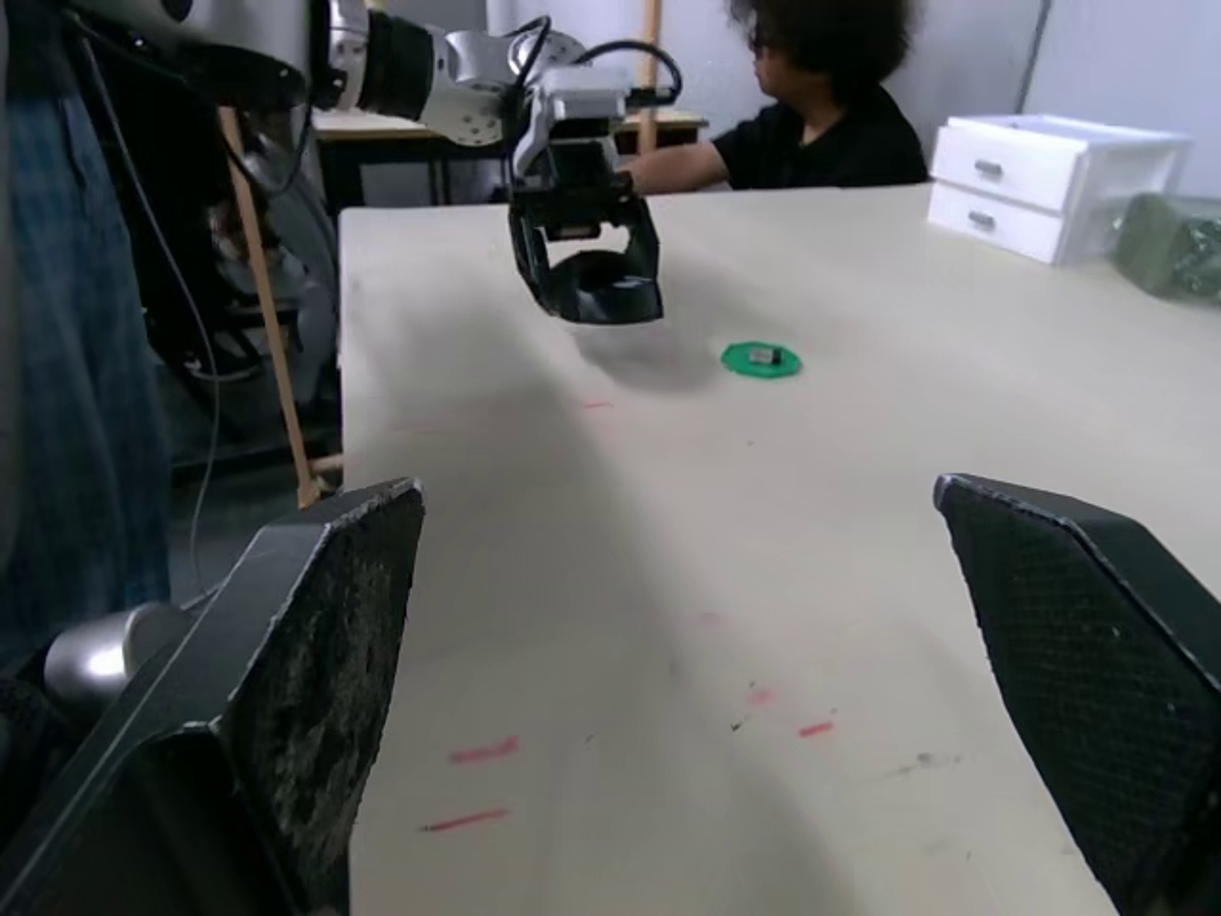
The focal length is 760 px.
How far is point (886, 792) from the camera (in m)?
0.21
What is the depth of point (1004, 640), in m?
0.09
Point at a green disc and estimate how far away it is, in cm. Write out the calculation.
Position in the image: (762, 361)
Endpoints: (722, 359), (800, 359)
Size in pixels = 800 - 722 = 78 px
Physical size ≈ 4.9 cm
Depth = focal length × physical size / size in pixels = 760 × 4.9 / 78 = 47.7 cm
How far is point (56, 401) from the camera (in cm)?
63.8
